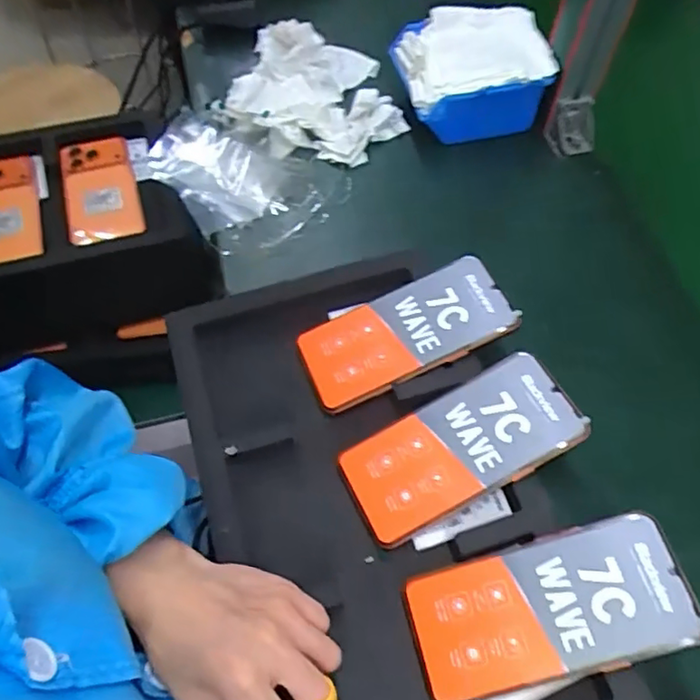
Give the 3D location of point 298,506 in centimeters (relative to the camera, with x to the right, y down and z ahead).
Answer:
(-3.5, 10.7, 41.2)

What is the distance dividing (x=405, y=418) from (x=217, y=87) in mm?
434

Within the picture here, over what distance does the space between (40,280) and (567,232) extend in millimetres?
553

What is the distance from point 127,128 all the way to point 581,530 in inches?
24.12

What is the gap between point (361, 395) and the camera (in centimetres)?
45.2

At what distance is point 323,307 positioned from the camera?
19.67 inches

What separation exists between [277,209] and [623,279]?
1.026 ft

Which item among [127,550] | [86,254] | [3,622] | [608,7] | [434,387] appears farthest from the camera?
[86,254]

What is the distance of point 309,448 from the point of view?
0.434 meters

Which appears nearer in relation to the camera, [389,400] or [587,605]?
[587,605]

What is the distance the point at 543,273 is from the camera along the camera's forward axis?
1.749 ft

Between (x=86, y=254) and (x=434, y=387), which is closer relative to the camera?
(x=434, y=387)

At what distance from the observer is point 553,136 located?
620mm

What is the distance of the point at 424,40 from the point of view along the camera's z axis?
23.71 inches

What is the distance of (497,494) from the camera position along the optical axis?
0.428 metres

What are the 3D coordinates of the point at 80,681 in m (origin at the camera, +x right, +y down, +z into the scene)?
(-0.118, 0.145, 0.264)

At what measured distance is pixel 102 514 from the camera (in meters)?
0.341

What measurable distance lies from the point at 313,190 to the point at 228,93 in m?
0.177

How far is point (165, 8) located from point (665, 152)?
111.8cm

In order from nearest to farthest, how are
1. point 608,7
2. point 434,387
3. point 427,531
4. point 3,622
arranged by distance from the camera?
point 3,622 → point 427,531 → point 434,387 → point 608,7

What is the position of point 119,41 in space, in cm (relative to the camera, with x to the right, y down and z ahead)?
(-56.8, -76.3, 149.0)

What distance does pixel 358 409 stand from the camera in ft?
1.481

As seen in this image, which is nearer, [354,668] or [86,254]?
[354,668]
